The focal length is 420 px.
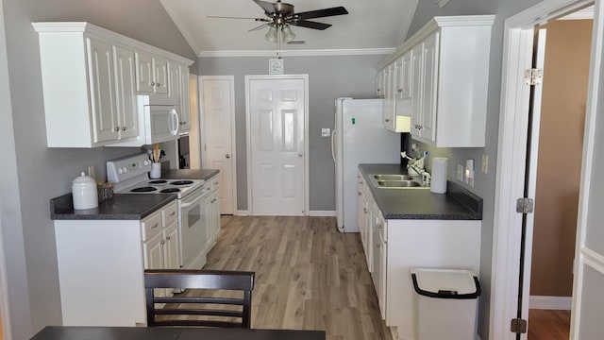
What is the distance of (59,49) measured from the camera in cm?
281

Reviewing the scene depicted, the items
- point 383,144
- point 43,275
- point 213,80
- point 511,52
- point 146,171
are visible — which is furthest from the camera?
point 213,80

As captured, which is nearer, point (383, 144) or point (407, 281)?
point (407, 281)

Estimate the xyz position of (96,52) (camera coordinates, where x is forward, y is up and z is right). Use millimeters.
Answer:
(2951, 818, -1430)

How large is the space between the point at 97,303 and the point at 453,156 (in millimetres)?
2950

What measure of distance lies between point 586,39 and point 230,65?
4.55m

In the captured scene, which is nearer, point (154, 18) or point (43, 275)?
point (43, 275)

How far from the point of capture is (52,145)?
9.52 ft

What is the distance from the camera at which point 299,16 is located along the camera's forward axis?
3.84 meters

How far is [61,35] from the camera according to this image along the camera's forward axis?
9.14 feet

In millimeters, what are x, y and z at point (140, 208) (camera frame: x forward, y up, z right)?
(3143, -284, -1201)

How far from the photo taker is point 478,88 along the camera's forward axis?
2762 mm

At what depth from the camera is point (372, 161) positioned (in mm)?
5488

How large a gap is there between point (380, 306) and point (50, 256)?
2.42 meters

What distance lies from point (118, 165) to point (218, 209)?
61.1 inches

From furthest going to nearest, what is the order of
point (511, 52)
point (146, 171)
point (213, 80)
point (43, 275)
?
point (213, 80), point (146, 171), point (43, 275), point (511, 52)

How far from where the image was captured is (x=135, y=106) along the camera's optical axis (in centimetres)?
356

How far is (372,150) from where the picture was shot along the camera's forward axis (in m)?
5.46

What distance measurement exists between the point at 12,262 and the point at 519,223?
313 centimetres

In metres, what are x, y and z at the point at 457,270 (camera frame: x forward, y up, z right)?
(2.84, -0.67, 1.04)

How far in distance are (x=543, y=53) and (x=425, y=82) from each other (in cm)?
82

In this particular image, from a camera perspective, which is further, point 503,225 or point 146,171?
point 146,171

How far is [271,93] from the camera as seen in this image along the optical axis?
21.1 feet
